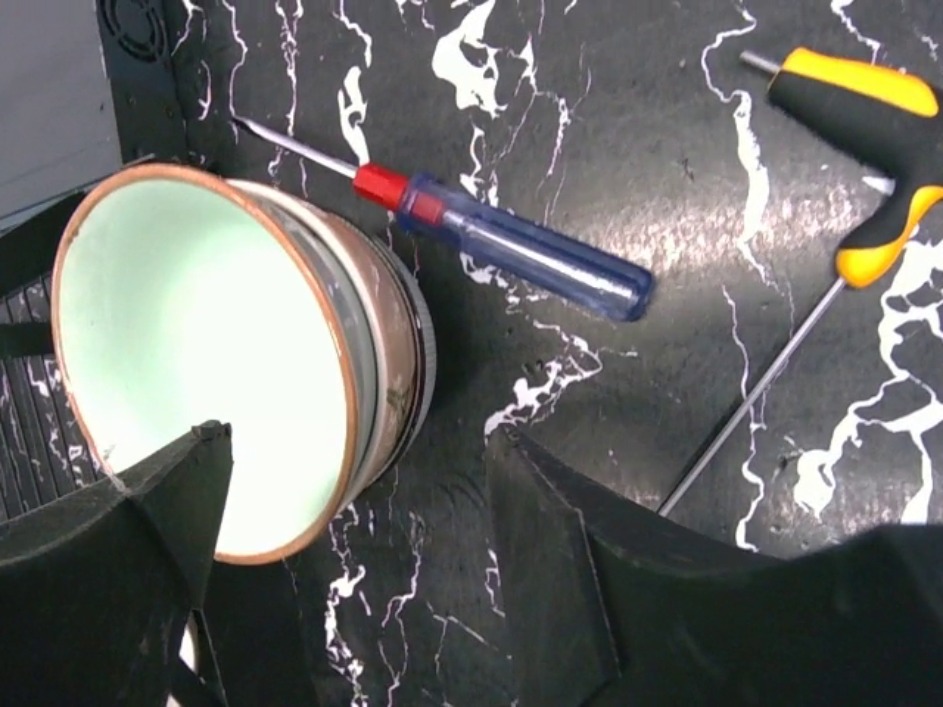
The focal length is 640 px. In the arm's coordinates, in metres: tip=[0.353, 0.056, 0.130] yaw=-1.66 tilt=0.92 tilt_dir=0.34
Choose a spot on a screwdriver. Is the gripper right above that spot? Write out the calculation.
Screwdriver: pixel (513, 249)
Spot straight below the gripper: (509, 387)
Error right in the picture ≈ 0.008 m
Error up in the picture ≈ 0.051 m
Picture right, in the arm's axes = (cos(yaw), sin(yaw)) = (cos(-1.66), sin(-1.66)) = (-0.089, -0.996)
Picture up, in the arm's axes = (-sin(yaw), cos(yaw)) = (0.996, -0.089)
Move = error right * picture right + error up * picture up = 0.008 * (-0.089, -0.996) + 0.051 * (0.996, -0.089) = (0.050, -0.013) m
New position = tip + move = (0.353, 0.056) + (0.050, -0.013) = (0.403, 0.043) m
Distance to move = sqrt(0.050^2 + (-0.013)^2) = 0.052 m
Lined up (within 0.02 m)? 0.052 >= 0.02, so no
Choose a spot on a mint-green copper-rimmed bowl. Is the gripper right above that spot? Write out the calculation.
Mint-green copper-rimmed bowl: pixel (187, 324)
Spot straight below the gripper: (509, 387)
Error right in the picture ≈ -0.082 m
Error up in the picture ≈ 0.026 m
Picture right, in the arm's axes = (cos(yaw), sin(yaw)) = (cos(-1.66), sin(-1.66)) = (-0.089, -0.996)
Picture up, in the arm's axes = (-sin(yaw), cos(yaw)) = (0.996, -0.089)
Move = error right * picture right + error up * picture up = -0.082 * (-0.089, -0.996) + 0.026 * (0.996, -0.089) = (0.033, 0.079) m
New position = tip + move = (0.353, 0.056) + (0.033, 0.079) = (0.386, 0.135) m
Distance to move = sqrt(0.033^2 + 0.079^2) = 0.086 m
Lined up (within 0.02 m)? 0.086 >= 0.02, so no
